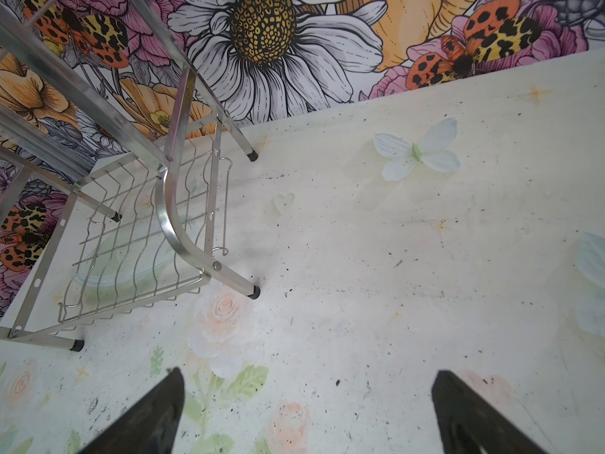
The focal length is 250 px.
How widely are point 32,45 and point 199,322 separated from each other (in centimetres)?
27.9

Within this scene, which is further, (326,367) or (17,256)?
(17,256)

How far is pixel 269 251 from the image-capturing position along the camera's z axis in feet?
1.120

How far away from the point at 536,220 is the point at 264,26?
0.392 metres

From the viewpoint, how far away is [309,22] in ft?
1.142

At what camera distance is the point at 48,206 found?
2.148ft

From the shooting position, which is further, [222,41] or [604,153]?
[222,41]

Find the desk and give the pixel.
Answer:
(385, 275)

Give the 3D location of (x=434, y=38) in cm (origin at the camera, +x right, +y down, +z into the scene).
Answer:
(17.2, -22.9, 33.8)

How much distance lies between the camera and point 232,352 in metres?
0.295

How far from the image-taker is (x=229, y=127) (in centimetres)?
39.2

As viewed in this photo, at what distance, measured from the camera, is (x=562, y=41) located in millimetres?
321

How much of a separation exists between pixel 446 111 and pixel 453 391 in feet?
1.162

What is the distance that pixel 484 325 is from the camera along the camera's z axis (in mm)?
217

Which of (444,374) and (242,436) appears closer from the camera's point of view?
(444,374)

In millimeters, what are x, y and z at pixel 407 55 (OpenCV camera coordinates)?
(146, -222, 360)

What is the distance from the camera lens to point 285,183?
1.276 feet

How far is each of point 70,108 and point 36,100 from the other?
6.7 centimetres
